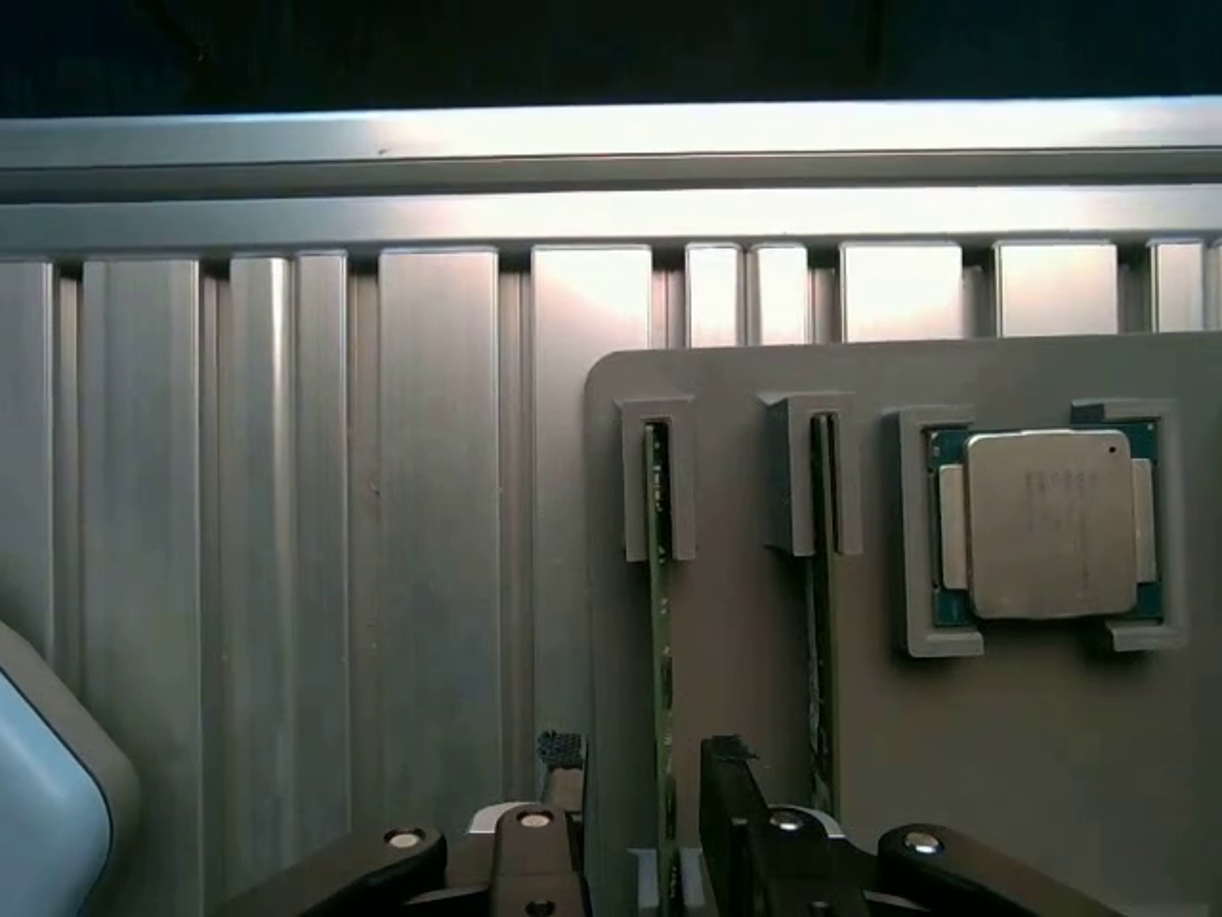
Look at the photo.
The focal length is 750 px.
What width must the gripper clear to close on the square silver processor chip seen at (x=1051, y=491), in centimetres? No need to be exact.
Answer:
4 cm
